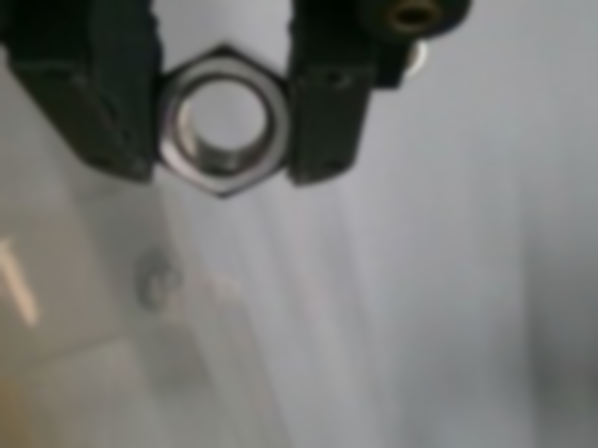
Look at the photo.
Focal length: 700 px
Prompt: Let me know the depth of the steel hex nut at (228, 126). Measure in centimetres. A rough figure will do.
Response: 25 cm.

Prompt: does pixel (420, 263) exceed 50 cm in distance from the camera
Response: No.

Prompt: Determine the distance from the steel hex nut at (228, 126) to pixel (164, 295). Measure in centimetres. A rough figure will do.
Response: 9 cm.

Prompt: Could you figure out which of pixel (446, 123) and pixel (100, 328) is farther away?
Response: Pixel (446, 123).

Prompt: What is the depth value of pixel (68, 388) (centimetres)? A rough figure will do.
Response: 29 cm.

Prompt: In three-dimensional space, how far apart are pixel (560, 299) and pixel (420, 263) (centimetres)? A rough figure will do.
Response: 7 cm.

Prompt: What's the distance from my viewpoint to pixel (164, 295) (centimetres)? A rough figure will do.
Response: 17 cm.

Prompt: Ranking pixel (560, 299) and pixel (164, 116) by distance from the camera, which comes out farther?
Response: Pixel (560, 299).

